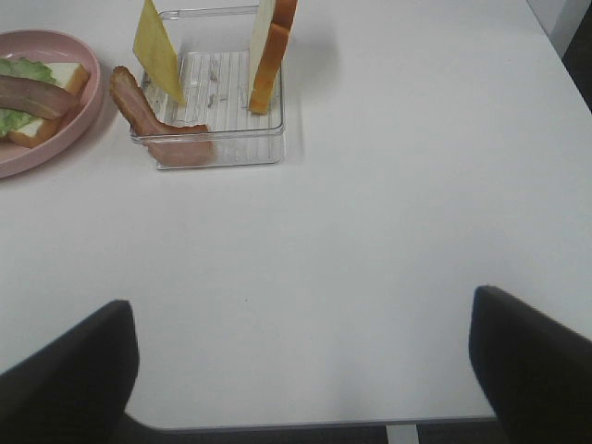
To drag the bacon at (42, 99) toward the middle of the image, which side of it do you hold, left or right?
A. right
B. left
A
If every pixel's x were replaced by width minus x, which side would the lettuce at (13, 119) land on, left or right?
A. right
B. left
A
